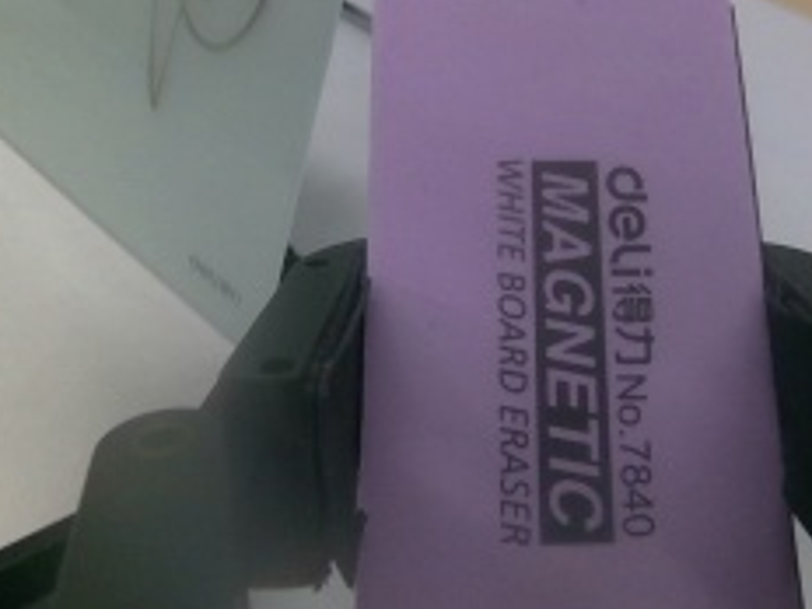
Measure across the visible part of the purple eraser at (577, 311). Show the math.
True size ≈ 4.6 cm
Opposite edges: (369, 311), (761, 311)
Size in pixels = 761 − 369 = 392 px
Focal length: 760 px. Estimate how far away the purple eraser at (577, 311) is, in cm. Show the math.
Distance = focal length × true size / size in pixels = 760 × 4.6 / 392 = 8.9 cm
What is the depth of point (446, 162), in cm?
9.3
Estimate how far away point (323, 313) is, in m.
0.082
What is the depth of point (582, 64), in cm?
9.5
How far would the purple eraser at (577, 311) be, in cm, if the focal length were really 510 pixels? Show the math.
Distance = focal length × true size / size in pixels = 510 × 4.6 / 392 = 6.0 cm
